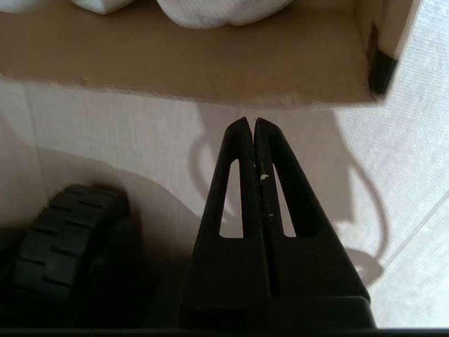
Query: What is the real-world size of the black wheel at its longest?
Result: 4.2 in.
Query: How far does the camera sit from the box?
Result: 6.5 in.
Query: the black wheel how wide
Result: 2.4 in.
